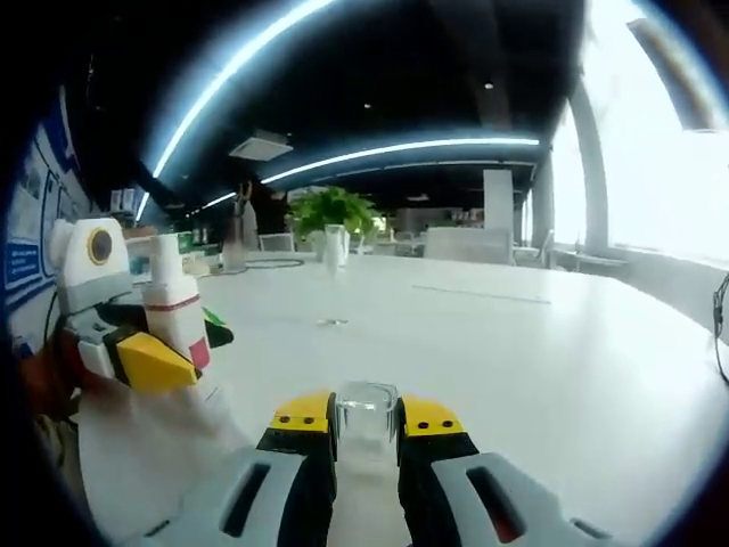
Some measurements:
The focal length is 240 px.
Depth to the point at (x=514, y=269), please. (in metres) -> approx. 0.82 metres
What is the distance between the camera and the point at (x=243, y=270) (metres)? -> approx. 0.73 metres
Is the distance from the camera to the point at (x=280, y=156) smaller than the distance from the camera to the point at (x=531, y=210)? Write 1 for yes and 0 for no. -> 1
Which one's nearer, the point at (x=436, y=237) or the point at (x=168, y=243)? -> the point at (x=168, y=243)
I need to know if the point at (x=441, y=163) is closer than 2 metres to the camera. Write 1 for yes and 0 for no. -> 0
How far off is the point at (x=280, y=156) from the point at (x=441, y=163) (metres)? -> approx. 3.25 metres
